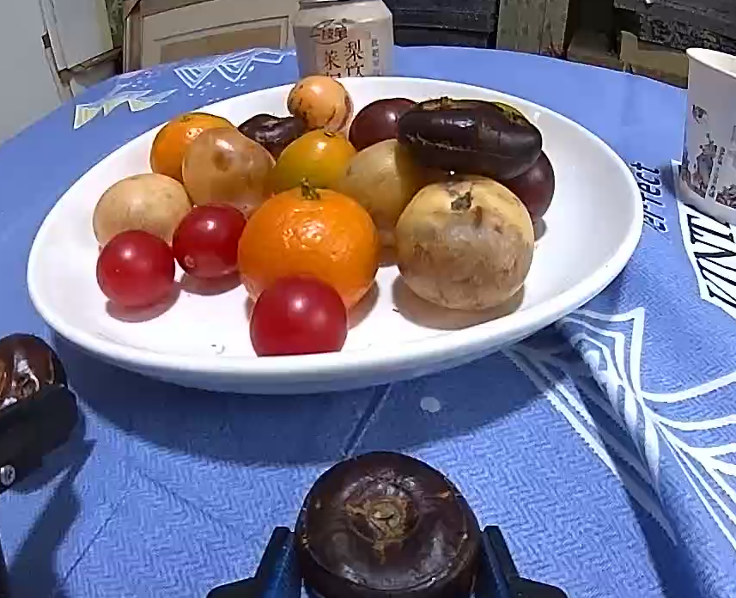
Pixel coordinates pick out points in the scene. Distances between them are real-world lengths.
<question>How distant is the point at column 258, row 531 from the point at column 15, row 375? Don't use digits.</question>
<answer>Three inches.</answer>
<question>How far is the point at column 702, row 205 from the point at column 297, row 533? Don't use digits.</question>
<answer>Ten inches.</answer>
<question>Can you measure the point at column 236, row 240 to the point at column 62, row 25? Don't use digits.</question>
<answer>Fifty-nine inches.</answer>
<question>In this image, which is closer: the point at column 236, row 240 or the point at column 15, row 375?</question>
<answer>The point at column 15, row 375.</answer>
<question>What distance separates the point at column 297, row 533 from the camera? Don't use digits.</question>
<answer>Four inches.</answer>
